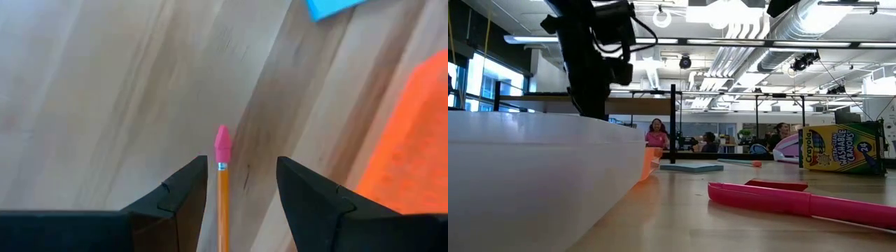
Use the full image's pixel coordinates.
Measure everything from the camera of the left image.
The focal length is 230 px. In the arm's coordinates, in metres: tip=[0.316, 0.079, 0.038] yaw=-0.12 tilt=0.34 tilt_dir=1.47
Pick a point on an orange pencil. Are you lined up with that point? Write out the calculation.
Orange pencil: pixel (223, 210)
Going straight down, the gripper lands at: (240, 155)
Gap right in the image ≈ -0.012 m
Gap up in the image ≈ -0.039 m
Image right, in the arm's axes = (cos(yaw), sin(yaw)) = (cos(-0.12), sin(-0.12)) = (0.993, -0.120)
Image up, in the arm's axes = (-sin(yaw), cos(yaw)) = (0.120, 0.993)
Move = gap right * image right + gap up * image up = -0.012 * (0.993, -0.120) + (-0.039) * (0.120, 0.993) = (-0.017, -0.037) m
New position = tip + move = (0.316, 0.079) + (-0.017, -0.037) = (0.299, 0.042) m
Length of the move = sqrt((-0.017)^2 + (-0.037)^2) = 0.041 m
Lined up (within 0.02 m)? 0.041 >= 0.02, so no
